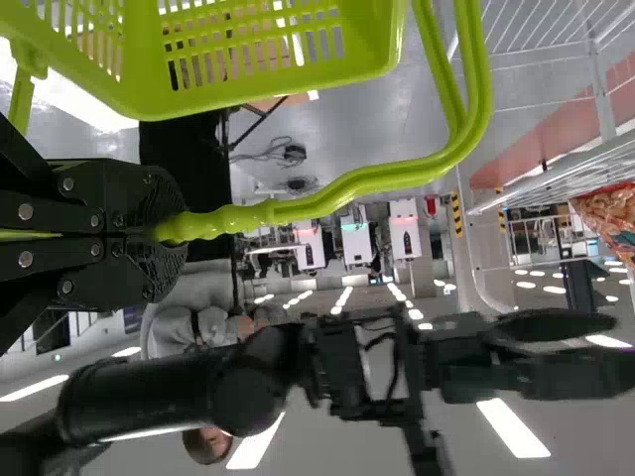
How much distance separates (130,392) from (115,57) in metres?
0.298

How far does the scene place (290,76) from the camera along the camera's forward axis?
353 millimetres

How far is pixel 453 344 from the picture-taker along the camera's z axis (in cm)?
32.0

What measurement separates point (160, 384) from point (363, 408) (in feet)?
0.614

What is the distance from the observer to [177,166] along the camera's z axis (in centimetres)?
160.7

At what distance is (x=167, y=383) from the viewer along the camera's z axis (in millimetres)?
357

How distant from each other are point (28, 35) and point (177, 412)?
308 mm

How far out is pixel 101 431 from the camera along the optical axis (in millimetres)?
362

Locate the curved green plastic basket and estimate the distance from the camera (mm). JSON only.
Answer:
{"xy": [269, 85], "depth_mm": 356}

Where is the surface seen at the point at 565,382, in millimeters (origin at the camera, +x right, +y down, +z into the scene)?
(178, 106, 277)

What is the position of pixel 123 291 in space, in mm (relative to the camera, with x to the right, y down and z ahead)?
(-98, 29, 197)

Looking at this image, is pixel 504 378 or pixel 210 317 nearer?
pixel 504 378

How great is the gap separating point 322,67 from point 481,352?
27.9 cm

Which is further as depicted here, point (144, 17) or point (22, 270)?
point (144, 17)

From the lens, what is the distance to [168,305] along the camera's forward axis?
1.753 m

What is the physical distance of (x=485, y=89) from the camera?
18.6cm

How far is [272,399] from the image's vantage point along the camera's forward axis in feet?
1.116

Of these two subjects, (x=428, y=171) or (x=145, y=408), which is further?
(x=145, y=408)
